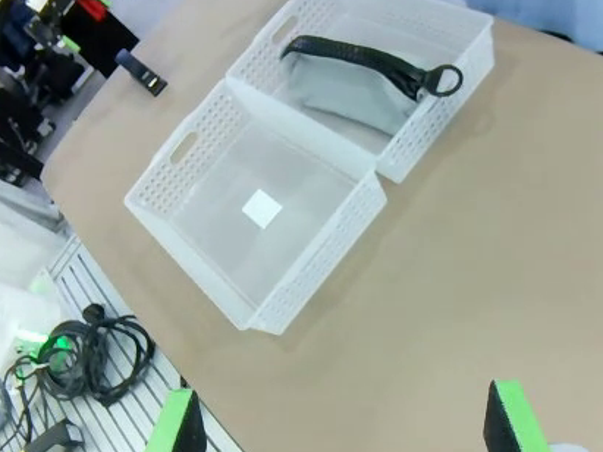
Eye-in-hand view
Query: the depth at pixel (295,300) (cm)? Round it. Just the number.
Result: 55
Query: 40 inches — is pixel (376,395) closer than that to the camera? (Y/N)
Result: Y
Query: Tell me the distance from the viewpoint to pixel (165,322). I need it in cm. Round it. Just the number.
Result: 66
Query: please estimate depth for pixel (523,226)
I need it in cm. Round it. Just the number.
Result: 50
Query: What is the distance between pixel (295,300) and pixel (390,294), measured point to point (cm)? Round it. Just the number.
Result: 10
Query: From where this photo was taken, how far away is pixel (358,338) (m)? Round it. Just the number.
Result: 0.53
